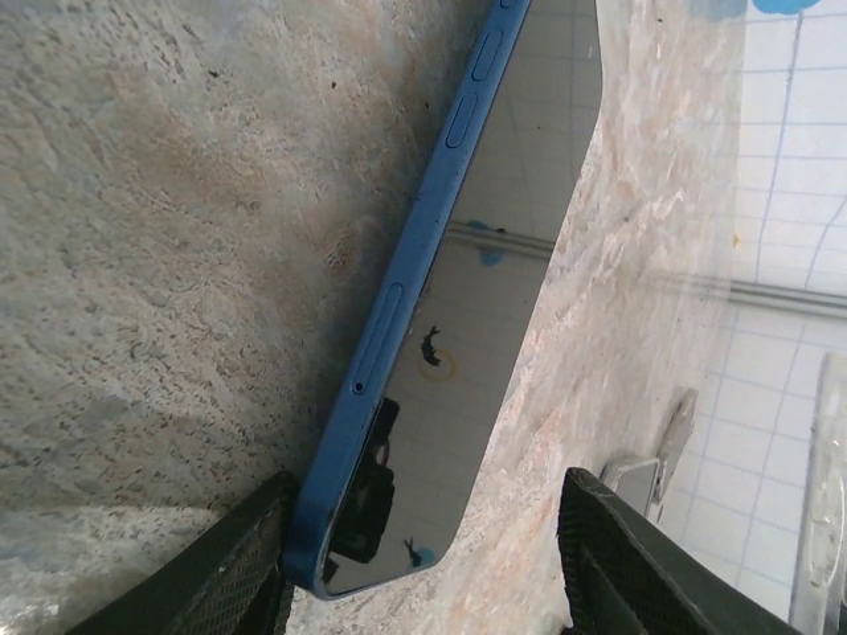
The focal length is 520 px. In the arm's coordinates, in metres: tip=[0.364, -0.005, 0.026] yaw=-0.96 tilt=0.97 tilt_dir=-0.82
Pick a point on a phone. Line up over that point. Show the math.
Phone: pixel (387, 488)
Spot straight below the gripper: (374, 473)
Gap right in the image ≈ 0.004 m
Gap up in the image ≈ -0.008 m
Image right, in the arm's axes = (cos(yaw), sin(yaw)) = (cos(-0.96), sin(-0.96)) = (0.574, -0.819)
Image up, in the arm's axes = (-sin(yaw), cos(yaw)) = (0.819, 0.574)
Move = gap right * image right + gap up * image up = 0.004 * (0.574, -0.819) + (-0.008) * (0.819, 0.574) = (-0.004, -0.008) m
New position = tip + move = (0.364, -0.005) + (-0.004, -0.008) = (0.360, -0.013) m
Distance to move = sqrt((-0.004)^2 + (-0.008)^2) = 0.009 m
Lined up before moving (within 0.02 m)? 0.009 < 0.02, so yes
